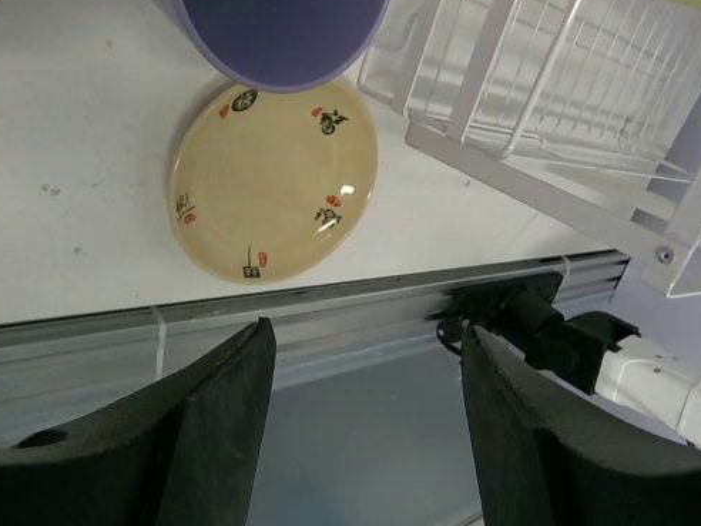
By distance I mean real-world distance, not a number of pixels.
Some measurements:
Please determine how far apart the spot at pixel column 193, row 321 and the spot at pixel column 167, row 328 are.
0.018 metres
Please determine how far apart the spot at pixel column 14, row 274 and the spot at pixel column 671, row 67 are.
0.667 metres
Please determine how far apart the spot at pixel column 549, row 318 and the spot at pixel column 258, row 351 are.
0.524 metres
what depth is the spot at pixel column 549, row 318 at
0.598 metres
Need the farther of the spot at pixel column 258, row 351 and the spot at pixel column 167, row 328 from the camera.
The spot at pixel column 167, row 328
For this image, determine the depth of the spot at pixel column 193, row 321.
0.409 metres
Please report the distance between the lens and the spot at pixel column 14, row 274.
0.323 metres
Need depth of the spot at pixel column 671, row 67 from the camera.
0.612 metres
